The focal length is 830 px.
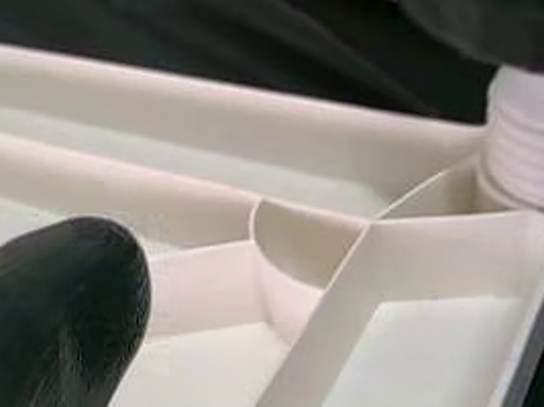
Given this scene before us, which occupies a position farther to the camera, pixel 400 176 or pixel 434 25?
pixel 400 176

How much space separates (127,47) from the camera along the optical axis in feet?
1.409

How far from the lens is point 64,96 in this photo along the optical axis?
0.369 metres

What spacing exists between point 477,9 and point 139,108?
0.182 metres

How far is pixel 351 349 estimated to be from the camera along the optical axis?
23.9 cm

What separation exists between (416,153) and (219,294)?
88mm

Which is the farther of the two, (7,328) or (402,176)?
(402,176)

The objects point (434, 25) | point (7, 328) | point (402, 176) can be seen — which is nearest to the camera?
point (7, 328)

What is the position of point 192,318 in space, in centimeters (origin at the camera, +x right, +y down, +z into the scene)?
(-2.4, 3.6, 25.7)

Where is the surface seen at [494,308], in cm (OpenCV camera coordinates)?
(6.7, 3.2, 24.5)

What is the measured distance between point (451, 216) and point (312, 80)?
0.150m

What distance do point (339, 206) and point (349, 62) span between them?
0.107 metres

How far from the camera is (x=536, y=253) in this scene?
242mm

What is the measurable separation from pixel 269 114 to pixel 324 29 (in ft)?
0.350

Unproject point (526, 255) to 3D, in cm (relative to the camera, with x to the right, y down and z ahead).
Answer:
(7.7, 1.6, 24.4)

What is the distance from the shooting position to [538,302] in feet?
0.735

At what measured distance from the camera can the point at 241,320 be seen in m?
0.258

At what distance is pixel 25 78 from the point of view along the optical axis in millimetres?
377

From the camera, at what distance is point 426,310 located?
248 millimetres

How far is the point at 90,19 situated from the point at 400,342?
30.3 cm

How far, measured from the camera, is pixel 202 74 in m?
0.395

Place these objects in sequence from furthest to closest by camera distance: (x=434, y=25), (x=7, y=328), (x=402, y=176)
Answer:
(x=402, y=176) → (x=434, y=25) → (x=7, y=328)
